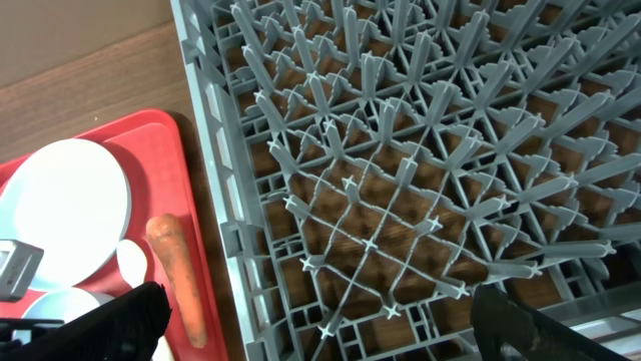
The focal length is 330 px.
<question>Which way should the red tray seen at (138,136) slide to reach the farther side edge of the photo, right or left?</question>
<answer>Right.</answer>
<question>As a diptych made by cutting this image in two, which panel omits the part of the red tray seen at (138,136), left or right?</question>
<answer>Right.</answer>
